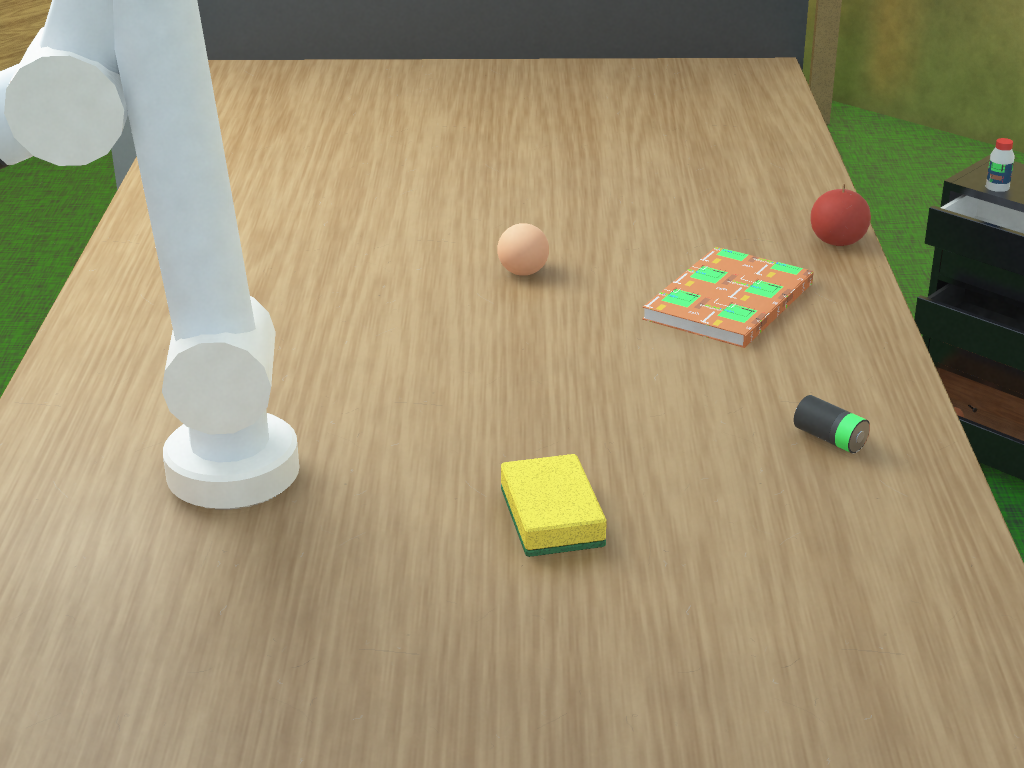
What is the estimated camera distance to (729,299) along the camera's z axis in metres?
1.653

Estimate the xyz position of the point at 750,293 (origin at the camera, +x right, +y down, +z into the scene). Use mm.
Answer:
(251, -95, 1665)

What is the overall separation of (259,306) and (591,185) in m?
0.689

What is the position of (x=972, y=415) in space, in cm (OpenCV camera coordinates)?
(92.6, 6.3, 318.5)

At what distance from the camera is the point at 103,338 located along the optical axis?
1.621 metres

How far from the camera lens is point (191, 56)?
1187 mm

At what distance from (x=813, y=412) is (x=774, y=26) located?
3.519 feet

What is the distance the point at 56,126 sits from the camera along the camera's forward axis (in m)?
1.200

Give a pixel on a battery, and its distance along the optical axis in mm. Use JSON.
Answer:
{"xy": [831, 424], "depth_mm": 1418}

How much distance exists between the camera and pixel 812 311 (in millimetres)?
1661

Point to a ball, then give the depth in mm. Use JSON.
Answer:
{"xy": [523, 249], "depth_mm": 1702}

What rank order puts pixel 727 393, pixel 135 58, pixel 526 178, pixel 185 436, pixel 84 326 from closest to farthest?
pixel 135 58 → pixel 185 436 → pixel 727 393 → pixel 84 326 → pixel 526 178

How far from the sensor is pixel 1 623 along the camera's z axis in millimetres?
1223

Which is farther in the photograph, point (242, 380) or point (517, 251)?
point (517, 251)

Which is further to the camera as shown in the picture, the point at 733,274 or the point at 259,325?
the point at 733,274

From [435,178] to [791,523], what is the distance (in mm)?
816

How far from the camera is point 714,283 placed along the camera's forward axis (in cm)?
168.6

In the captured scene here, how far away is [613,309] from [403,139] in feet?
1.801

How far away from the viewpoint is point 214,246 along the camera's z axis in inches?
49.54
